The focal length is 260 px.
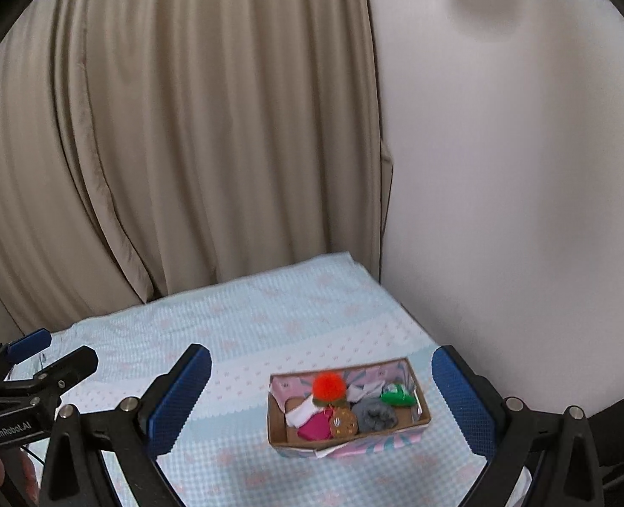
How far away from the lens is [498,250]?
58.1 cm

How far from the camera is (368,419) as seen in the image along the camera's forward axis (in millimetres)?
461

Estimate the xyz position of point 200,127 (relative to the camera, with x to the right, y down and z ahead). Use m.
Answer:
(-0.406, -0.468, 0.827)

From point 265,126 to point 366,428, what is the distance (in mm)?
994

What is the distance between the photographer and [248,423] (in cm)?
54.2

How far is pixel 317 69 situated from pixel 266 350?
3.489 feet

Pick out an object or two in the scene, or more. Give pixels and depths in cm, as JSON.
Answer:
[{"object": "magenta pouch", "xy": [315, 428], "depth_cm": 48.0}, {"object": "small cardboard box", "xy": [277, 429], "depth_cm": 47.0}, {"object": "brown round toy", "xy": [343, 423], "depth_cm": 46.5}, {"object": "orange-red pompom", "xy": [329, 386], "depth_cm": 51.6}]

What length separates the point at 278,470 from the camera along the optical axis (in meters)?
0.431

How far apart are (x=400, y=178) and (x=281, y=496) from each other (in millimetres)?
1081

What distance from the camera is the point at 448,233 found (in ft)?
2.540

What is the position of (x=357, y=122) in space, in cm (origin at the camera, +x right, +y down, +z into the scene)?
(18.4, -54.9, 99.4)

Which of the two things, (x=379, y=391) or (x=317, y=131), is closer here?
(x=379, y=391)

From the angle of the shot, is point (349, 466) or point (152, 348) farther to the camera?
point (152, 348)

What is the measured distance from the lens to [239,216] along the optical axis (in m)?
1.069

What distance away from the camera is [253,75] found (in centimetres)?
78.3

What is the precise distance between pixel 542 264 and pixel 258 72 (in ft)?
3.481

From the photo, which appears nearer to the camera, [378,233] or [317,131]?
[317,131]

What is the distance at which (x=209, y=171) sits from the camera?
91.3 centimetres
